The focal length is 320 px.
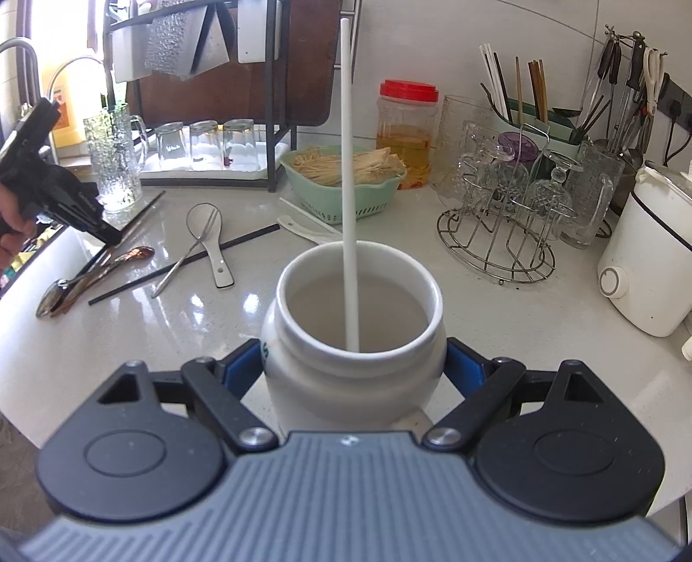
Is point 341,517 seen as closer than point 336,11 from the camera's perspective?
Yes

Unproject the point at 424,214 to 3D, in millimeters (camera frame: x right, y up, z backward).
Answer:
(107, 74, -446)

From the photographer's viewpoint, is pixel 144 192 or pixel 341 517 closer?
pixel 341 517

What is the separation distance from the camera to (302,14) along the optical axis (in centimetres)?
39.8

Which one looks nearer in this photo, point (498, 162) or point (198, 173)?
point (498, 162)

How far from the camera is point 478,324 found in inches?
11.44

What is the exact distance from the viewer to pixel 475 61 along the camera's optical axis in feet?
1.465

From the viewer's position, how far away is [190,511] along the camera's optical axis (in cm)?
3.4

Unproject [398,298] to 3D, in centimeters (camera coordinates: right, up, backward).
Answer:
(2.2, -1.4, -14.1)

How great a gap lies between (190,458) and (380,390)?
66mm

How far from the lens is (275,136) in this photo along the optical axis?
42.2 centimetres

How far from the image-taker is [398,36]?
1.439 ft

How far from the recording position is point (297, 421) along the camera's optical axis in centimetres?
11.3

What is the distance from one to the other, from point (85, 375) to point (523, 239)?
21.47 inches

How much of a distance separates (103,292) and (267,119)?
1.005 ft

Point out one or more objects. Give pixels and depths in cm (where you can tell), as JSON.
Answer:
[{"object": "wire glass stand", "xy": [497, 233]}, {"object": "silver spoon", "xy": [54, 294]}, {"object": "white ceramic jar", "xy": [355, 368], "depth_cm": 9.5}, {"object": "single white chopstick", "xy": [348, 172]}]

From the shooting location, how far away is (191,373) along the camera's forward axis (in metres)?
0.078

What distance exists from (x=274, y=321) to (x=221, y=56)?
0.440 m
